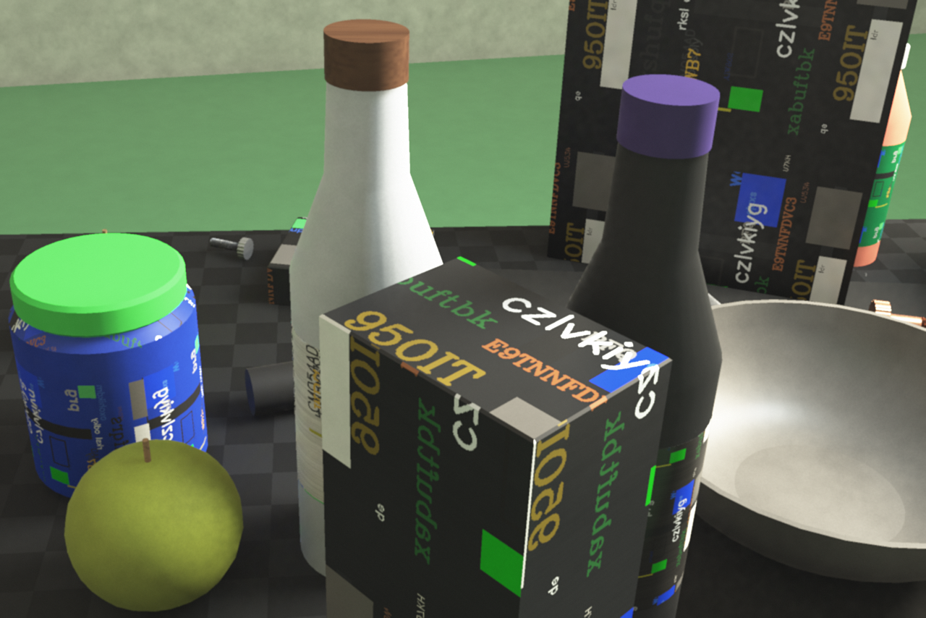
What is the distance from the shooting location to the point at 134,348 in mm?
475

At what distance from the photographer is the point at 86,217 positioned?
2.744 m

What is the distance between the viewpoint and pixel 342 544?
0.374 m

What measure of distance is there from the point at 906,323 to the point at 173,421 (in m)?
0.373

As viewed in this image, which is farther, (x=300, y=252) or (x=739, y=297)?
(x=739, y=297)

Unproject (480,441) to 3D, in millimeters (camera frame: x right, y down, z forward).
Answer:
(5, 36, 302)

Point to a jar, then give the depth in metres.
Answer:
(105,351), 0.470 metres

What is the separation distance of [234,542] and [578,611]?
0.547ft

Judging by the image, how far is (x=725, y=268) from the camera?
721 mm

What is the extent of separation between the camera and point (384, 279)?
1.340ft

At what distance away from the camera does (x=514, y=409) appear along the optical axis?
298 millimetres

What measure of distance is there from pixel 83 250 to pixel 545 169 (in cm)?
268.5

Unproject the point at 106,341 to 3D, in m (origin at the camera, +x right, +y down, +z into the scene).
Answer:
(-0.151, 0.014, 0.472)

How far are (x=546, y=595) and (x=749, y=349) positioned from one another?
1.007 ft

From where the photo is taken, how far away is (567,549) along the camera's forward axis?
1.056 feet

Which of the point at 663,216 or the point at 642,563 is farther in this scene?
the point at 642,563

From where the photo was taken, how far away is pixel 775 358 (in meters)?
0.596

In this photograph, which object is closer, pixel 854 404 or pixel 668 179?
pixel 668 179
